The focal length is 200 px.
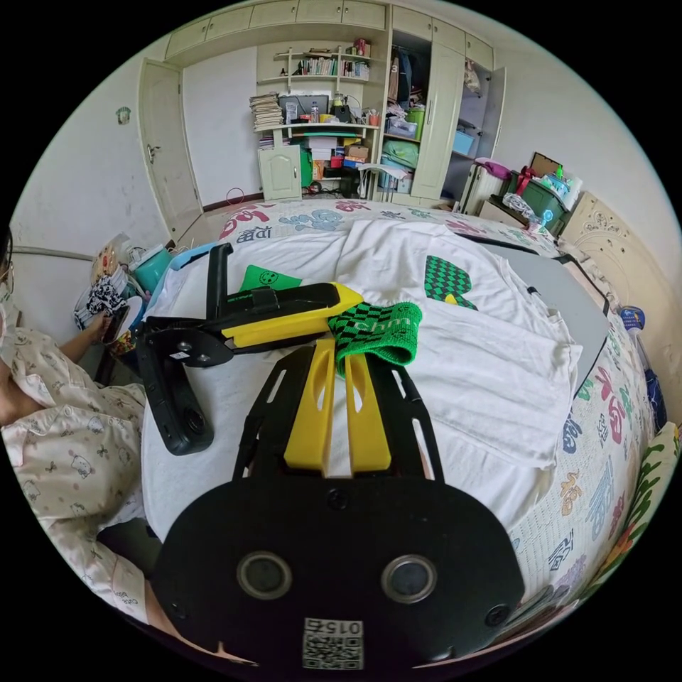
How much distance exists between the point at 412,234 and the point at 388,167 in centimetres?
217.7

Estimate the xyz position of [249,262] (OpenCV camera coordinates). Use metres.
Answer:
(-0.215, -0.193, 0.424)

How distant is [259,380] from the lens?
0.836 feet

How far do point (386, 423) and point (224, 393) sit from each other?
0.248 m

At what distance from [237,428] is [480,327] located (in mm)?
422

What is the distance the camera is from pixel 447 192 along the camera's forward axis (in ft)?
8.100

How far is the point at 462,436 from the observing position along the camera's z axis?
0.693 feet

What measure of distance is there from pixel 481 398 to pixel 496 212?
2.365 meters

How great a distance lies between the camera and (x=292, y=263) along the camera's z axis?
0.421 m

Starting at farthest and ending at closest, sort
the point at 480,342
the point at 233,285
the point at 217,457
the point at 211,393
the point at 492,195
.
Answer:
the point at 492,195, the point at 233,285, the point at 480,342, the point at 211,393, the point at 217,457

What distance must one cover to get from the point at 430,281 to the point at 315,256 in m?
0.268

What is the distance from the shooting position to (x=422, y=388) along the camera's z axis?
0.247 meters

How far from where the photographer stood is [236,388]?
9.75 inches

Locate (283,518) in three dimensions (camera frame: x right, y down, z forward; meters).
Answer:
(-0.015, 0.046, 0.039)

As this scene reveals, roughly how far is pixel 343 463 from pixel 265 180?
3.036 meters

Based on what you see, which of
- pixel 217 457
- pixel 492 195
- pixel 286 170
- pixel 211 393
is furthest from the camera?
pixel 286 170

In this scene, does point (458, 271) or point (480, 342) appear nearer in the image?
point (480, 342)

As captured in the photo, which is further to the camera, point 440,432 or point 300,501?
point 440,432

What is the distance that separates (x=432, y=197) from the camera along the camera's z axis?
8.050 feet

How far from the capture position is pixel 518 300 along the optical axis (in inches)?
15.20

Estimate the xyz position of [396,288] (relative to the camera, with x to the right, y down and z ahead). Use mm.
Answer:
(105, -104, 359)

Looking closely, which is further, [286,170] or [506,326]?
[286,170]

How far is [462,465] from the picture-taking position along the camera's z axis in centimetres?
19.1
